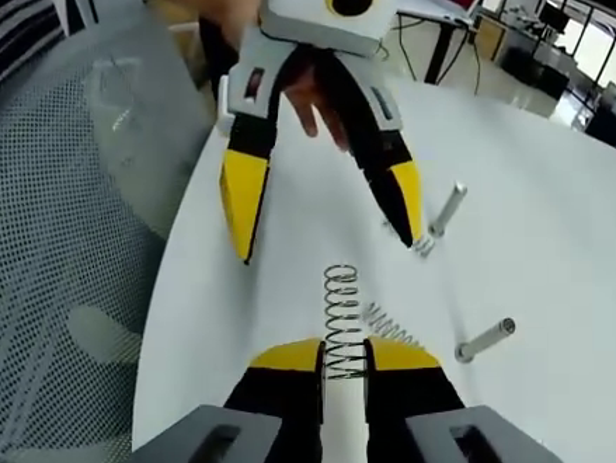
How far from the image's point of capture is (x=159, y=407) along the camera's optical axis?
15.0 centimetres

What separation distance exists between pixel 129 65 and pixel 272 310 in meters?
0.259

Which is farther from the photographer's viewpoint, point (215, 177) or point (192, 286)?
point (215, 177)

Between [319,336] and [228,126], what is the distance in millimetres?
144

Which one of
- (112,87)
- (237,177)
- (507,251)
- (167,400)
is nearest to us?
(237,177)

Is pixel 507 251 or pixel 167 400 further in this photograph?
pixel 507 251

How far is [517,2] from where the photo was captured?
313.8 centimetres

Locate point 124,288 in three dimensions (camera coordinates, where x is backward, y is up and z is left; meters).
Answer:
(-0.208, -0.049, 0.152)

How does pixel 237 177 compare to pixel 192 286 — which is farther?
pixel 192 286

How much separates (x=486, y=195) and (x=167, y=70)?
1.297ft

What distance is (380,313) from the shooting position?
209 mm

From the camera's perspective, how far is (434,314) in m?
0.211

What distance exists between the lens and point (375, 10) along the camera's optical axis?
125mm

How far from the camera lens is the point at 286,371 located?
0.085 metres

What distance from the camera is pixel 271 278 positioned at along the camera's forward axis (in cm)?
22.1

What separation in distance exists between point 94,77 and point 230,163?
188 millimetres

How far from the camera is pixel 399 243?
0.252m

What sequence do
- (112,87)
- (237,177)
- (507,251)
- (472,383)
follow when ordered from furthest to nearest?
(507,251) > (112,87) > (472,383) > (237,177)

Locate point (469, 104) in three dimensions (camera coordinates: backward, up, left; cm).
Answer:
(-48.2, 24.8, -31.4)

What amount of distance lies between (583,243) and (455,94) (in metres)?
0.384

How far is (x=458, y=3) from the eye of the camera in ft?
1.346

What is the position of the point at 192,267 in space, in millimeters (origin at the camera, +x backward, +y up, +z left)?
(-219, -29, 90)

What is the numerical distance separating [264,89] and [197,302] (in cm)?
15.0
